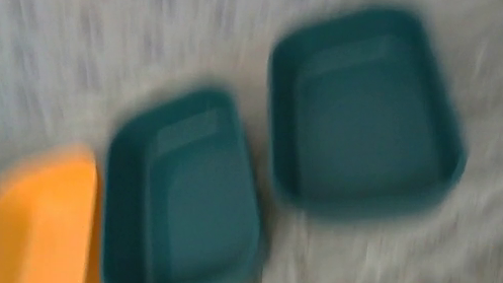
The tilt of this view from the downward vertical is 39 degrees.
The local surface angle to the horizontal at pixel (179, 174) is 1 degree.
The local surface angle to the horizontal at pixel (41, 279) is 0 degrees.
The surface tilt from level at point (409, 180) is 2 degrees.
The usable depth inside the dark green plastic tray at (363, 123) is 62 mm.
